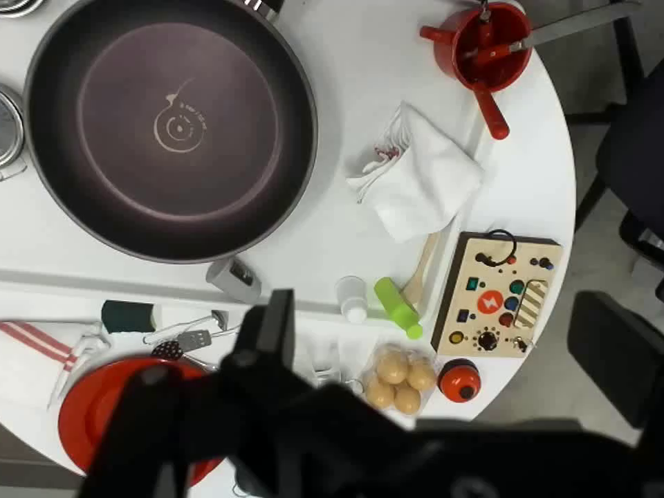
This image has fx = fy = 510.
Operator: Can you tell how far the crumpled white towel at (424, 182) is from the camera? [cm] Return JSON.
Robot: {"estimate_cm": 64.6}
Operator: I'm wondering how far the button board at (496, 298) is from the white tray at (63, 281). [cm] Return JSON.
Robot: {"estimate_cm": 60.5}
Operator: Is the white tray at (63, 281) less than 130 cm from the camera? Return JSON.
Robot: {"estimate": true}
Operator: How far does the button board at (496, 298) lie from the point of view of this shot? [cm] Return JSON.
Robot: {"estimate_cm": 75.7}
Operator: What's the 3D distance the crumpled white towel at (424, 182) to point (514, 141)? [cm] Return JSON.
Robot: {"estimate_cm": 14.3}
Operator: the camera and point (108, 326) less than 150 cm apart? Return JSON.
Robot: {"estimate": true}
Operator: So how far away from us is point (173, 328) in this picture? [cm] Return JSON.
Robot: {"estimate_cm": 72.1}
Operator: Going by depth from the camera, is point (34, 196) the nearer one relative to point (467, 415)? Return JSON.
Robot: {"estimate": true}
